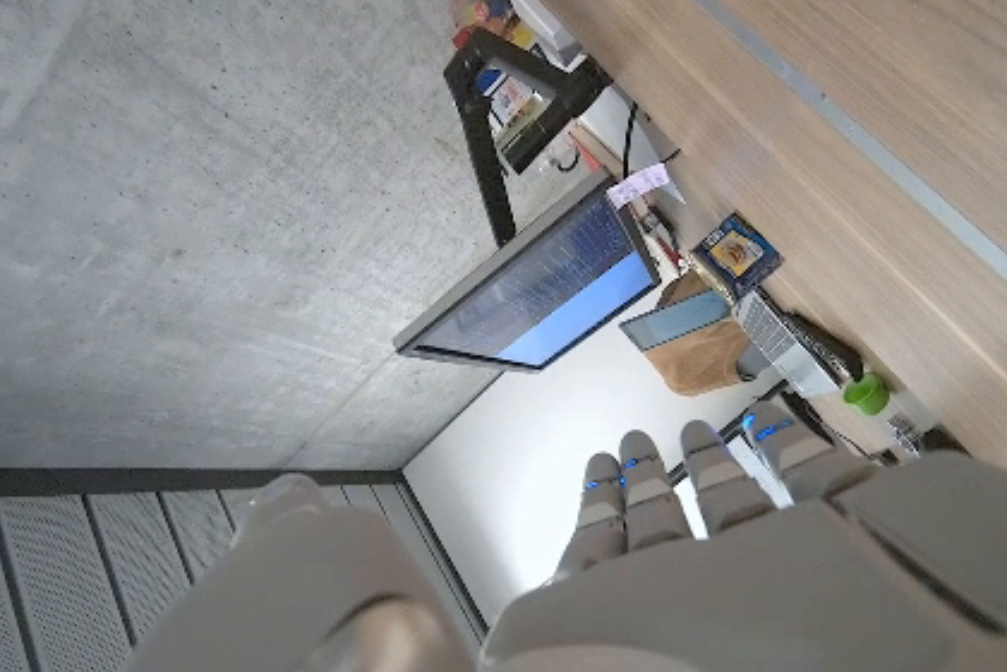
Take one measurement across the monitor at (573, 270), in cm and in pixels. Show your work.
Real size: about 36.5 cm
Edges: (459, 362), (635, 221)
Size in pixels = sqrt((635 - 459)^2 + (362 - 221)^2) = 226 px
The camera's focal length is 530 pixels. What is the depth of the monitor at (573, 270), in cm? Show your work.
Depth = focal length * real size / size in pixels = 530 * 36.5 / 226 = 85.6 cm
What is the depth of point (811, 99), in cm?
33.6
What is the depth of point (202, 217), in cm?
117.3
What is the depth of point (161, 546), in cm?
155.7
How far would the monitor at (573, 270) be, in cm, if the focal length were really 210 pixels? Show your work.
Depth = focal length * real size / size in pixels = 210 * 36.5 / 226 = 33.9 cm
